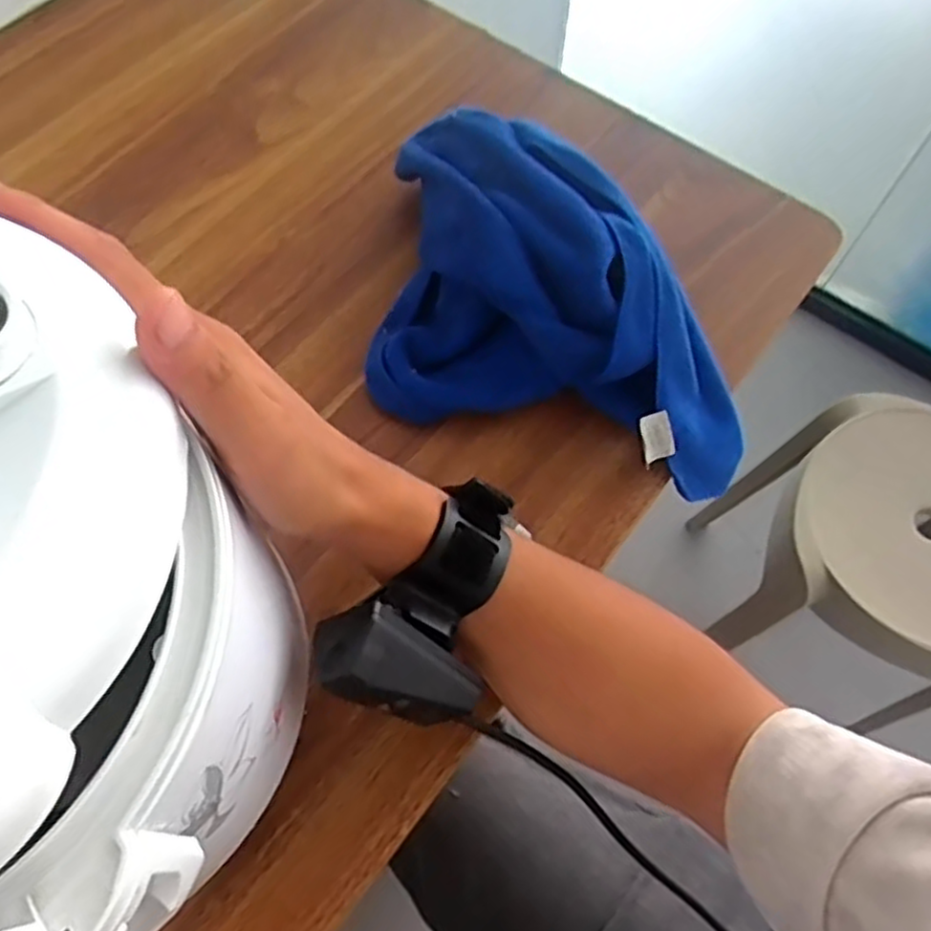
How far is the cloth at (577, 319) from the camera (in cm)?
40.8
